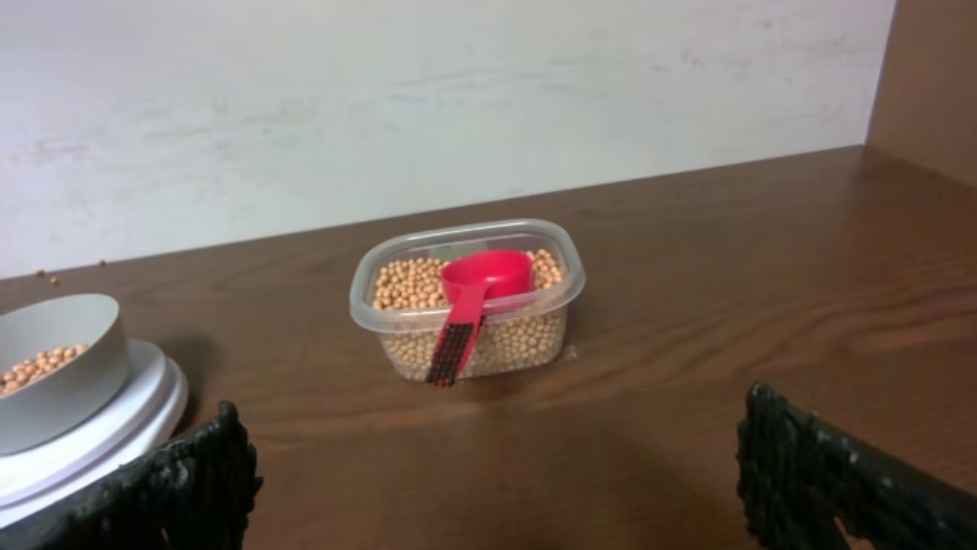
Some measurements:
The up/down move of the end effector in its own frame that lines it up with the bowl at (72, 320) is 10.8 centimeters down.
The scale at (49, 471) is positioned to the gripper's left.
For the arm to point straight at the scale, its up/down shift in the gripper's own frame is 15.0 centimeters down.
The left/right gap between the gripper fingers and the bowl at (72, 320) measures 30.1 centimeters to the left.
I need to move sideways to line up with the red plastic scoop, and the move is 1.5 centimeters to the right.
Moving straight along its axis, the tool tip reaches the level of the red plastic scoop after 25.6 centimeters.
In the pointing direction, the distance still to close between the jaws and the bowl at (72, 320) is 23.6 centimeters.
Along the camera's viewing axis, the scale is 28.2 centimeters out.
